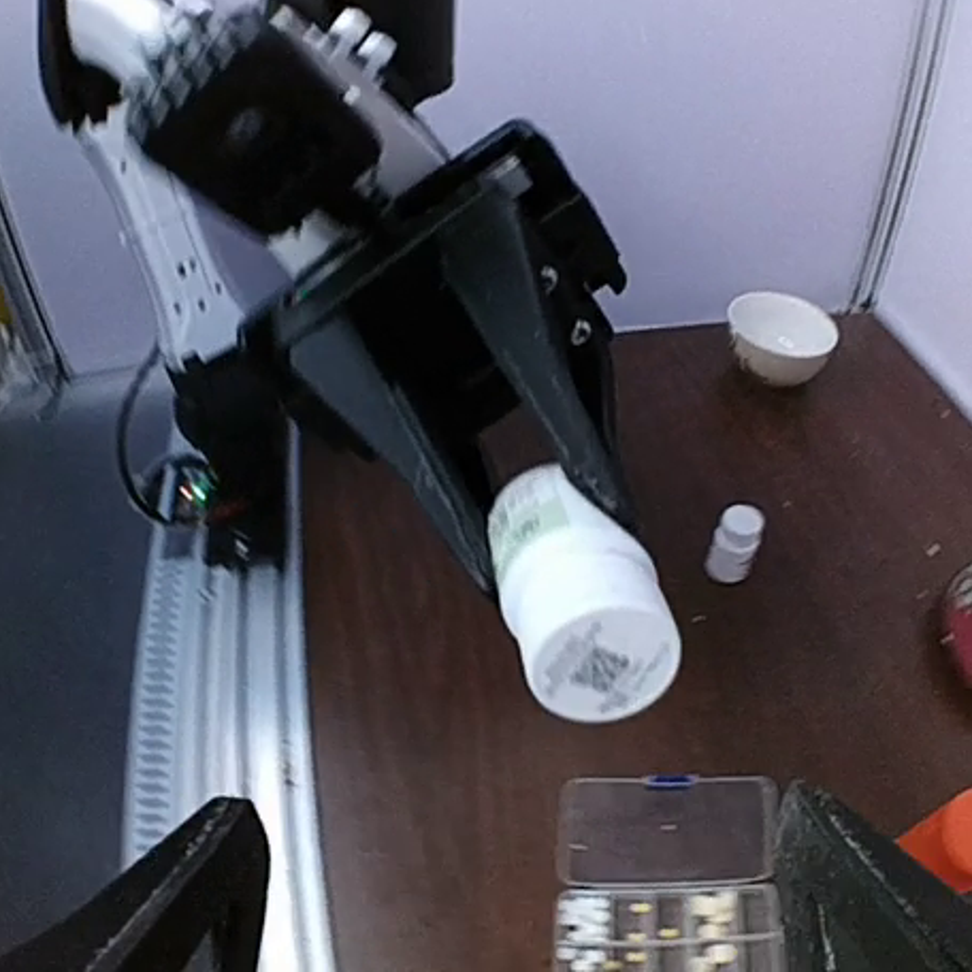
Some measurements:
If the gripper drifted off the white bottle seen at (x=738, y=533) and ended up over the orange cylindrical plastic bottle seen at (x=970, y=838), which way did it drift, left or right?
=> right
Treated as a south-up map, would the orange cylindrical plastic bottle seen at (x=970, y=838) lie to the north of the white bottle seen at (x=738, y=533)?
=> yes
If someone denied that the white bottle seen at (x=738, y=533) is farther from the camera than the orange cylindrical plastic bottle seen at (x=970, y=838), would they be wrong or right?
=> wrong
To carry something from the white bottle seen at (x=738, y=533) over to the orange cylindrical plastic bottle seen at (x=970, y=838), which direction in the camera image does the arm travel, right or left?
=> right
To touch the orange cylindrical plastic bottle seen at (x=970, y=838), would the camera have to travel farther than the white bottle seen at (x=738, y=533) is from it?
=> no
